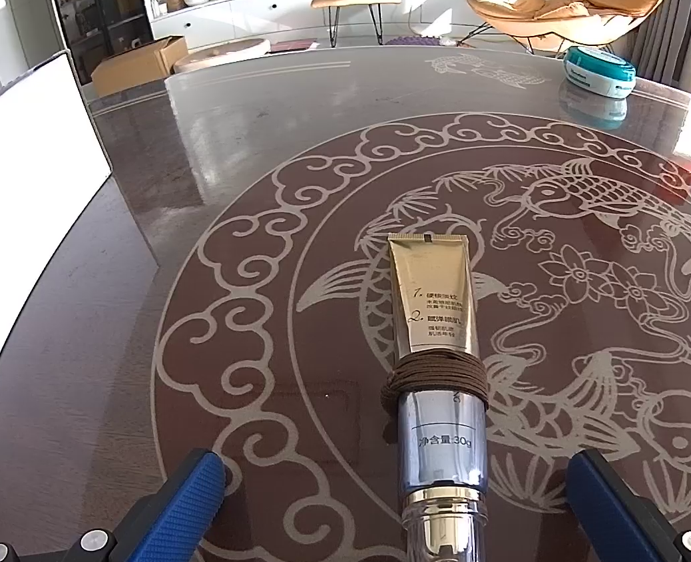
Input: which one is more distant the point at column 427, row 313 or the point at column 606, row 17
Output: Probably the point at column 606, row 17.
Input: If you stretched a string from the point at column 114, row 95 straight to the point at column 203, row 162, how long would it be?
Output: approx 34.5 cm
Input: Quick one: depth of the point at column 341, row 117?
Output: Depth: 28.0 cm.
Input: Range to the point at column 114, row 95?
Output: 45.5 cm, roughly.
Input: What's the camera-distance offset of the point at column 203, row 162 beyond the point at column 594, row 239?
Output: Around 8.2 cm, I think.
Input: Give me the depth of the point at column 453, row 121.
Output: Roughly 26.7 cm from the viewpoint.
